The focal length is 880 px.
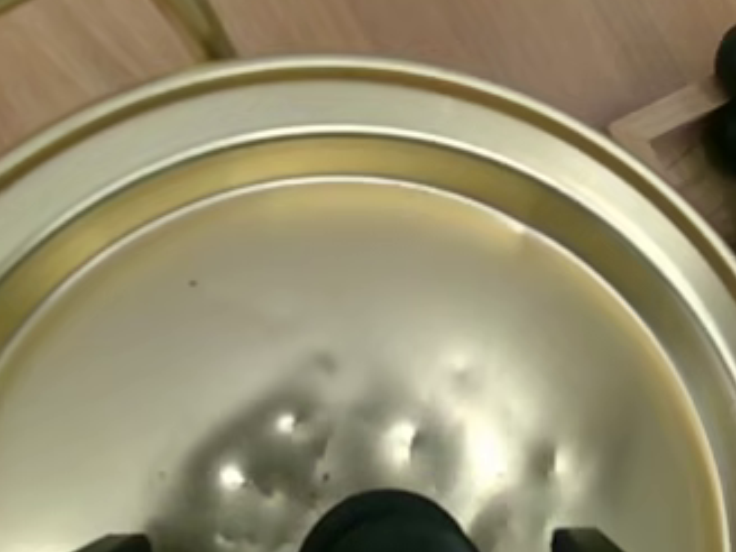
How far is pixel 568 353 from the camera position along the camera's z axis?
0.151m

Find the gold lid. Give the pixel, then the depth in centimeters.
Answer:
(391, 342), 14.5 centimeters

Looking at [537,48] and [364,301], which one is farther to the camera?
[537,48]

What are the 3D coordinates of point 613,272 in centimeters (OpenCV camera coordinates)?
(4.5, -0.1, 15.7)

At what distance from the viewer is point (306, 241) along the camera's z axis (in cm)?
14.8

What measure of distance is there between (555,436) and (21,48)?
0.159m

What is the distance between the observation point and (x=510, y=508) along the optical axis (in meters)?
0.140

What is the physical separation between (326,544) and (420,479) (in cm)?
2.6

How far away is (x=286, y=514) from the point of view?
13.3 cm

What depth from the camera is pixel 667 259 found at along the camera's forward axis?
0.511ft

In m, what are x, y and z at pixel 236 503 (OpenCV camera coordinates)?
(-0.020, 0.035, 0.134)

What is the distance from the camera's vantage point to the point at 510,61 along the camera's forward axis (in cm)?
24.1

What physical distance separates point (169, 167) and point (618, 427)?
3.40 inches

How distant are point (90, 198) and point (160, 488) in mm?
45

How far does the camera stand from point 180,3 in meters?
0.145

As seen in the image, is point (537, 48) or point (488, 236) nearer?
point (488, 236)

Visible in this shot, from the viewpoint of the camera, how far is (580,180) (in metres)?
0.155

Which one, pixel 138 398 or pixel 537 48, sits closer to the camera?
pixel 138 398
